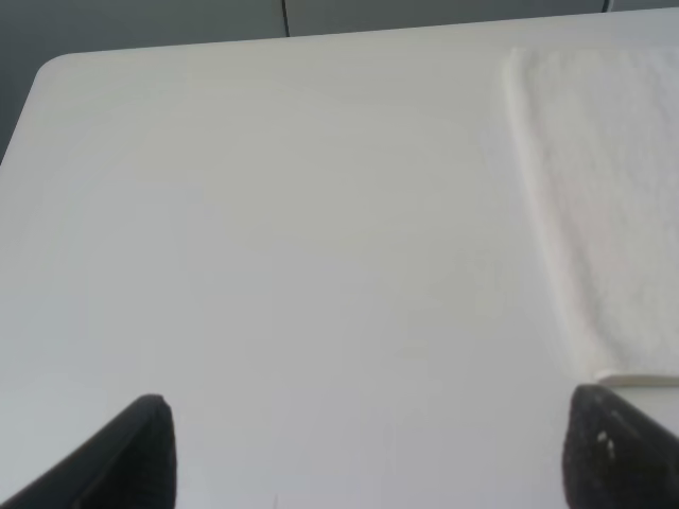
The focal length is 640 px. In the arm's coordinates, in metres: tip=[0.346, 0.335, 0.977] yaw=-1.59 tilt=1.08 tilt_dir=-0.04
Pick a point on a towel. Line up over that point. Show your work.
Towel: at (605, 212)
Spot straight below the gripper: below the image
Offset right in the image ~ 0.199 m
Offset up in the image ~ 0.267 m
Image right, in the arm's axes = (cos(yaw), sin(yaw)) = (cos(-1.59), sin(-1.59)) = (-0.019, -1.000)
Image up, in the arm's axes = (-sin(yaw), cos(yaw)) = (1.000, -0.019)
Move = offset right * image right + offset up * image up = 0.199 * (-0.019, -1.000) + 0.267 * (1.000, -0.019) = (0.263, -0.204) m
Target = tip + move = (0.346, 0.335) + (0.263, -0.204) = (0.609, 0.131) m
Distance to move = sqrt(0.263**2 + (-0.204)**2) = 0.333 m
Lined up before moving (within 0.02 m)? 0.333 >= 0.02, so no
